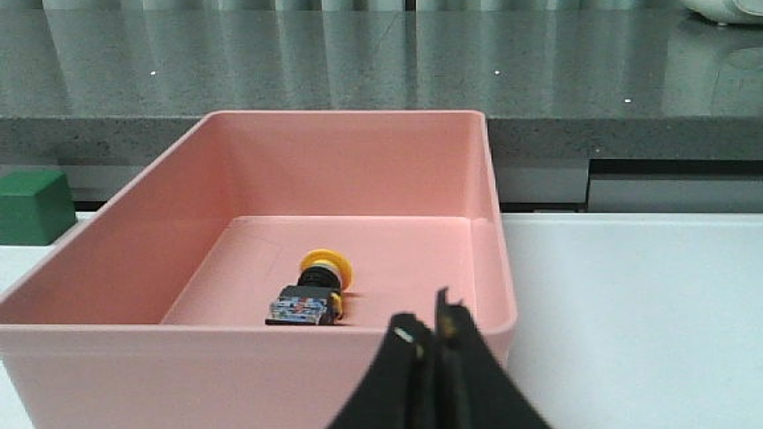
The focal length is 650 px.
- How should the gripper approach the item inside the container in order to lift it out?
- It should descend from above, clear of the container's walls, and close gently around the item's body.
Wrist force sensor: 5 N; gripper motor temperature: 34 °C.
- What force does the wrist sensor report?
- The wrist sensor reports a force of 5 N.
- How far must you still advance to be level with the button at (314, 291)? In centimeters, please. Round it.
- 28 centimeters
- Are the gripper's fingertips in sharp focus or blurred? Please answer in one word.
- Blurred
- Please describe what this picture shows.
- A dark gripper reaches towards a pink bin on a white surface, with a small yellow and black object inside the bin and a green block to the left.
